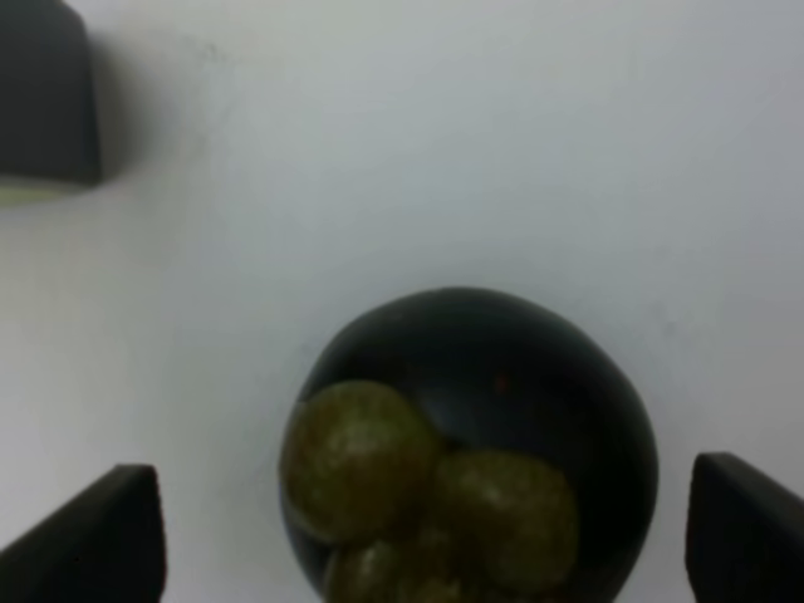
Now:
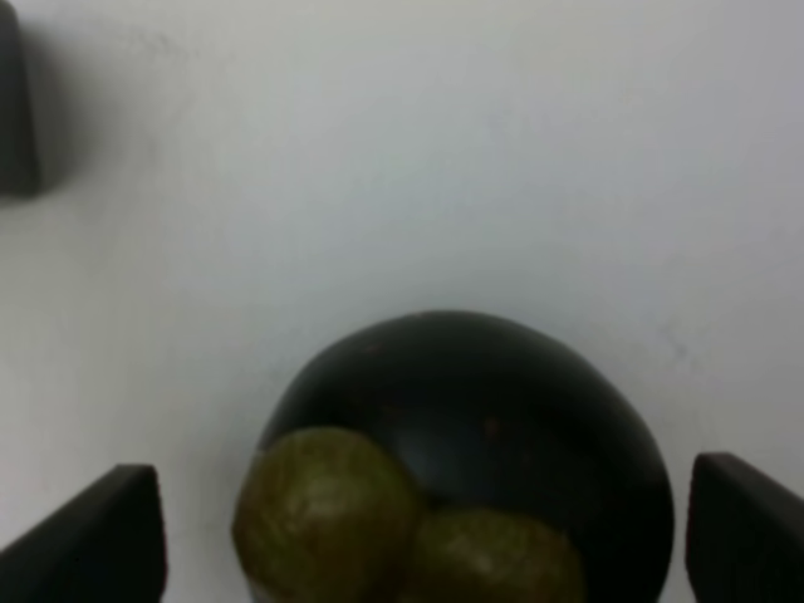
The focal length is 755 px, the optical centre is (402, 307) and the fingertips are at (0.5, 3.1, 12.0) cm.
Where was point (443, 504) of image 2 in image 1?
[458, 447]
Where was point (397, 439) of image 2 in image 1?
[419, 393]
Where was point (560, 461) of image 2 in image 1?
[557, 414]
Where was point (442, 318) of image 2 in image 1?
[457, 293]
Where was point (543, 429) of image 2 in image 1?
[542, 386]
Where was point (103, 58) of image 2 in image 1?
[159, 64]
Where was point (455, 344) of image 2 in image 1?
[466, 314]
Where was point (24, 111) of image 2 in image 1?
[89, 110]
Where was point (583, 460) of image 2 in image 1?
[577, 413]
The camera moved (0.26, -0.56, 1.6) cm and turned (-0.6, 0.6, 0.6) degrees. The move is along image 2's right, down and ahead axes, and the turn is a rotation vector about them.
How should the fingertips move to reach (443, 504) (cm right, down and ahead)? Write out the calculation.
Same point in image 1: (458, 447)
Lens distortion: small
Without the rotation = (458, 447) rotated by (0.6, -0.6, -0.6) degrees = (451, 438)
Shift in y = 438 - 504 = -66 px
Pixels from centre = 438 - 307 = 131 px
Depth = (focal length * move down - pixels from centre * move ahead) / shift = (755 * (-0.56) - 131 * 1.6) / (-66) = (-422.8 - 209.6) / (-66) = -632.4 / (-66) = 9.6 cm
Right of the camera = (x - centre x) * depth / focal length = (443 - 402) * 9.6 / 755 = 0.5 cm
Down from the camera = (y - centre y) * depth / focal length = (504 - 307) * 9.6 / 755 = 2.5 cm
From the fingertips = (right, down, depth) - fingertips = (0.5, 2.5, 9.6) - (0.5, 3.1, 12.0) = (0.0, -0.6, -2.4) cm
Would the fingertips close on that exact spot? maybe
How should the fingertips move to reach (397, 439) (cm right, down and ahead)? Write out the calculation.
Same point in image 1: (419, 393)
Lens distortion: small
Without the rotation = (419, 393) rotated by (0.6, -0.6, -0.6) degrees = (412, 385)
Shift in y = 385 - 439 = -54 px
Pixels from centre = 385 - 307 = 78 px
Depth = (focal length * move down - pixels from centre * move ahead) / shift = (755 * (-0.56) - 78 * 1.6) / (-54) = (-422.8 - 124.8) / (-54) = -547.6 / (-54) = 10.1 cm
Right of the camera = (x - centre x) * depth / focal length = (397 - 402) * 10.1 / 755 = -0.1 cm
Down from the camera = (y - centre y) * depth / focal length = (439 - 307) * 10.1 / 755 = 1.8 cm
From the fingertips = (right, down, depth) - fingertips = (-0.1, 1.8, 10.1) - (0.5, 3.1, 12.0) = (-0.6, -1.3, -1.9) cm
Would the fingertips close on that exact spot? no
